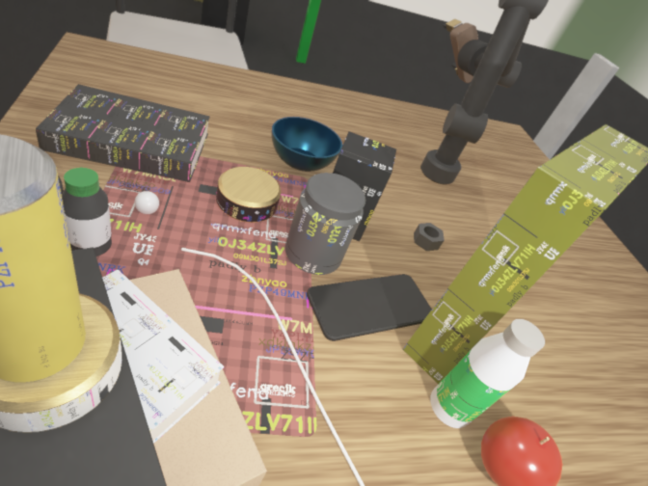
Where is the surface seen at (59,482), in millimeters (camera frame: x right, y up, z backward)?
(-150, -136, -242)

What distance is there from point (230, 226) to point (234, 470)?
0.310 metres

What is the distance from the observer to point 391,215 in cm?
67.3

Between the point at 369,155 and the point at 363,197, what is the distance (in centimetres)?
7.5

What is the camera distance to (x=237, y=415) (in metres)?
0.353

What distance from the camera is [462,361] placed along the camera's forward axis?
1.369ft

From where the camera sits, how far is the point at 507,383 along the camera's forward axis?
1.241 feet

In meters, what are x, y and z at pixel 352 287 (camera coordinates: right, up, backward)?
(0.036, -0.055, -0.529)

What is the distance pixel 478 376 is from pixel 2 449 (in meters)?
0.357

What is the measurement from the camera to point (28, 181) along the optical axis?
169 mm

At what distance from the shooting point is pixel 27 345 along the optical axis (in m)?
0.216

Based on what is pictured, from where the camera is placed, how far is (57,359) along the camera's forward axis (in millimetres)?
237

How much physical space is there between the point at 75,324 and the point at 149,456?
0.095 meters

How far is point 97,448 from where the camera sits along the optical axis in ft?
0.850

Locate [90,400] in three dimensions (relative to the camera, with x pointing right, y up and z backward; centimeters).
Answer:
(-14.3, -9.7, -26.1)

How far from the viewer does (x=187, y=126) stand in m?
0.634
